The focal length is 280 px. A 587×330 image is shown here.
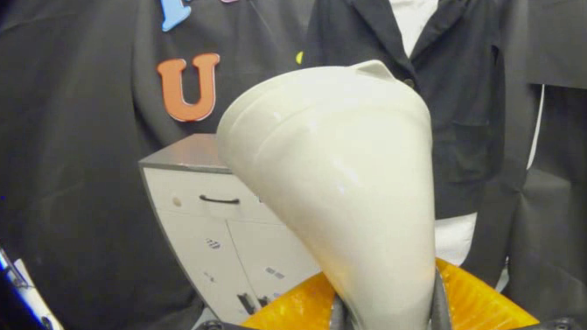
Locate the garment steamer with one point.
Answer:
(342, 181)

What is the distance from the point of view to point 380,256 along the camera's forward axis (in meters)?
0.101

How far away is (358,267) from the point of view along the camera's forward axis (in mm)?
104

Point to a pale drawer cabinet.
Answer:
(219, 226)

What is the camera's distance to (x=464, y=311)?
82 mm

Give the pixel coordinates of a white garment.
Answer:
[411, 19]

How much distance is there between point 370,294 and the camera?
100mm
